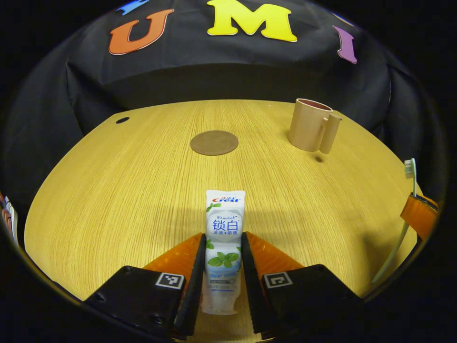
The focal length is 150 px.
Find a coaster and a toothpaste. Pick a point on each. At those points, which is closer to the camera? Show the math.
Coaster: at (217, 142), depth ≈ 28.7 cm
Toothpaste: at (221, 288), depth ≈ 9.9 cm
Compare the depths: 9.9 < 28.7
Answer: toothpaste
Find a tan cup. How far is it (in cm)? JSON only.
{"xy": [316, 119], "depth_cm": 20.3}
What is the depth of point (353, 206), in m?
0.164
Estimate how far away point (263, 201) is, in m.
0.183
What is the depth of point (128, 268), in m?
0.062
